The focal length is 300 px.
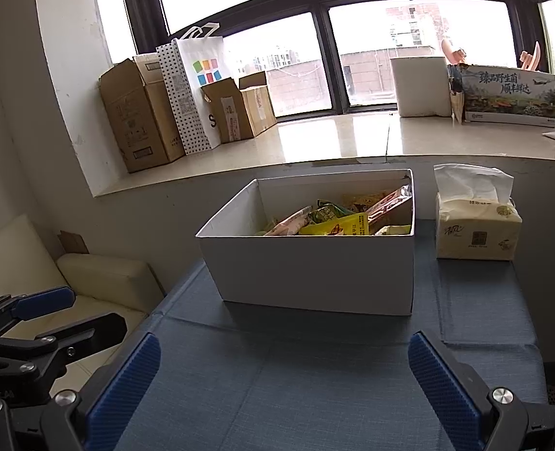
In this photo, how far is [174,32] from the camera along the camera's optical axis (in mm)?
1080

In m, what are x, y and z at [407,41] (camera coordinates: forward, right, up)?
(0.819, 0.439, 0.643)

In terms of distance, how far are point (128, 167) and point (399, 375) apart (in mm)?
1080

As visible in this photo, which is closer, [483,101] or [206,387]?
[206,387]

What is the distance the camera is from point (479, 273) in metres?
0.365

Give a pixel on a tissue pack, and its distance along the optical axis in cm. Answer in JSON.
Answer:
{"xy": [476, 227], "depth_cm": 36.3}

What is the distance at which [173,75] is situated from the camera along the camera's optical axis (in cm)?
83.2

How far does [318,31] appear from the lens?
34.84 inches

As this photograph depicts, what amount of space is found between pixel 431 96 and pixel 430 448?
827 millimetres

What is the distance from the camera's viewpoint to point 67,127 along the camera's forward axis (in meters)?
0.771

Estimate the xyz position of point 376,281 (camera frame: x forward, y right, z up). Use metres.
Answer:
(0.332, 0.116, -0.065)

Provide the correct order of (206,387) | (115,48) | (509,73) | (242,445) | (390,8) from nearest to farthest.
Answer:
(242,445) → (206,387) → (509,73) → (390,8) → (115,48)

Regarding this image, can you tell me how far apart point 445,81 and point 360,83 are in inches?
14.00

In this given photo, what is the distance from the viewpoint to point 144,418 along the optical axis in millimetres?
283

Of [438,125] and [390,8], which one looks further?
[390,8]

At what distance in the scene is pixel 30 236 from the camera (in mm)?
978

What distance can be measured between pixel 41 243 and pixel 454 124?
1586mm

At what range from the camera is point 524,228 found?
1.432ft
